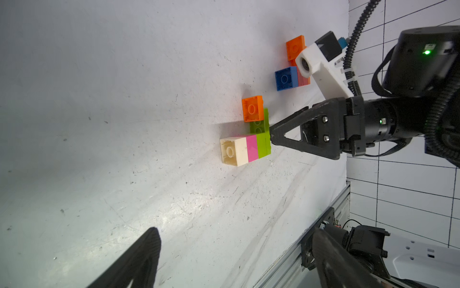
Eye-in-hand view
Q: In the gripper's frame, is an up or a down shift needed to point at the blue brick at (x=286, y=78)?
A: Up
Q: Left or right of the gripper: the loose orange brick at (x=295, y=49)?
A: Right
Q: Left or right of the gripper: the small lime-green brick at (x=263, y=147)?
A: Right
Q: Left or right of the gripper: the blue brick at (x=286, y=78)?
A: Right
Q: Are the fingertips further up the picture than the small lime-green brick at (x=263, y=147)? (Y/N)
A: N
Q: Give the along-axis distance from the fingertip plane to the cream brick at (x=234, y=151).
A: 108 mm
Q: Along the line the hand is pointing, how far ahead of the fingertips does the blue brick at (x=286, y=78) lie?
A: 244 mm
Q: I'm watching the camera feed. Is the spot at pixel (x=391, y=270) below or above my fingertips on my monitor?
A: Below
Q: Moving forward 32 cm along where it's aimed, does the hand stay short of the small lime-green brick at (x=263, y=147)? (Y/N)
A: N
